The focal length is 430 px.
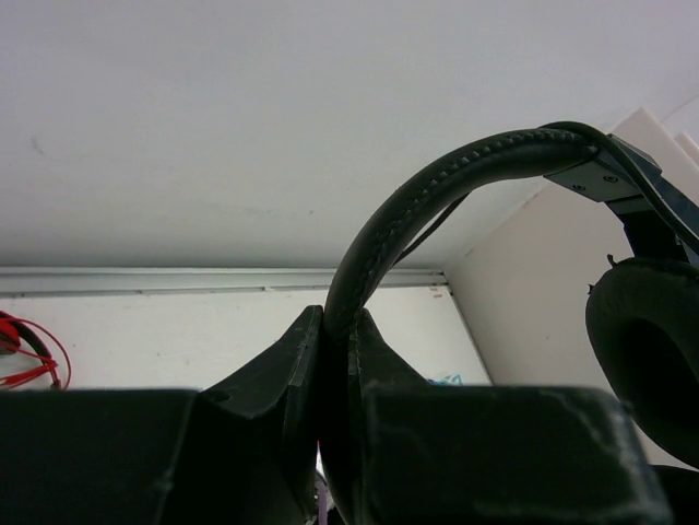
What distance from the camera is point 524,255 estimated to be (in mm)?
982

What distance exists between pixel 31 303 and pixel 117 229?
14.7 cm

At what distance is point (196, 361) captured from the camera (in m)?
0.644

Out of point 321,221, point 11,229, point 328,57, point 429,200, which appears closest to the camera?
point 429,200

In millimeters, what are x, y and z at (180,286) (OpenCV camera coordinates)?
(-285, 29, 705)

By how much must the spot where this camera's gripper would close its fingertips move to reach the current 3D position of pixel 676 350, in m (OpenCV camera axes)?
(0.126, 0.014, 0.007)

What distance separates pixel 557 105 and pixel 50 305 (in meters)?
0.836

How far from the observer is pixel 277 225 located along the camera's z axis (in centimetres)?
74.3

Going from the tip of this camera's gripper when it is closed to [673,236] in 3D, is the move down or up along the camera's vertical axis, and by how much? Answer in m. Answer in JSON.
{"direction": "up", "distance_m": 0.027}

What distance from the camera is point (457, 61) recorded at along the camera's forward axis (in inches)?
22.07

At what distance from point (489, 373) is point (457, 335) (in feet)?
0.500

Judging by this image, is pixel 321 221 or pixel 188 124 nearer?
pixel 188 124

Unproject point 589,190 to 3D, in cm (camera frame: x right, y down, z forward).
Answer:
(8.5, -2.8, 15.3)

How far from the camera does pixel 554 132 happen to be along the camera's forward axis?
12.8 centimetres

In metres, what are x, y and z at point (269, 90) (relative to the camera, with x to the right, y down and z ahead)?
(-0.099, -0.212, 0.507)

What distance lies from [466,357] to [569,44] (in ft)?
2.113

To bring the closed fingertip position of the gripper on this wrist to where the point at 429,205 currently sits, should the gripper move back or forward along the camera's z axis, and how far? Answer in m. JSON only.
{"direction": "back", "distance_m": 0.030}

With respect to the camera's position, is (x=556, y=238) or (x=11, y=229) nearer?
(x=11, y=229)

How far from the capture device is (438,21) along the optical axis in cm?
50.0

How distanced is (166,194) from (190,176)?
0.046m

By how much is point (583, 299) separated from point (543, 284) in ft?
0.304

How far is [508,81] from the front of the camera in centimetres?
62.5

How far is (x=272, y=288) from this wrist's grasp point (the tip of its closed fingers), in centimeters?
66.7

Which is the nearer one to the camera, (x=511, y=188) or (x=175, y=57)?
(x=175, y=57)

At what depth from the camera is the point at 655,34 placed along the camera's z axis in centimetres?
64.0

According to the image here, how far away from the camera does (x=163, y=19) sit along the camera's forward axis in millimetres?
402

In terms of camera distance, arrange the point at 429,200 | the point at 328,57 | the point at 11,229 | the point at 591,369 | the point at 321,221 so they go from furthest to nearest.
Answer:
1. the point at 591,369
2. the point at 321,221
3. the point at 11,229
4. the point at 328,57
5. the point at 429,200
